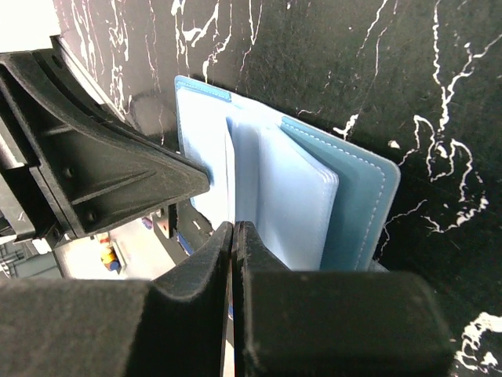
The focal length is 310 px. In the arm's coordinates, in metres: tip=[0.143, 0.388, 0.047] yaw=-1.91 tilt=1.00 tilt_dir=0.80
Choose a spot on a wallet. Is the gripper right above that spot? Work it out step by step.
Wallet: at (314, 192)
Where the gripper would land: (267, 212)
Gap right in the image ≈ 0.033 m
Gap up in the image ≈ 0.029 m
Image right, in the arm's axes = (cos(yaw), sin(yaw)) = (cos(-1.91), sin(-1.91)) = (-0.333, -0.943)
Image up, in the arm's axes = (-sin(yaw), cos(yaw)) = (0.943, -0.333)
Move = gap right × image right + gap up × image up = 0.033 × (-0.333, -0.943) + 0.029 × (0.943, -0.333) = (0.016, -0.041) m
Goal = tip + move = (0.143, 0.388) + (0.016, -0.041) = (0.159, 0.347) m
Length of the move = √(0.016² + (-0.041)²) = 0.044 m
Lined up (within 0.02 m)? 0.044 ≥ 0.02, so no
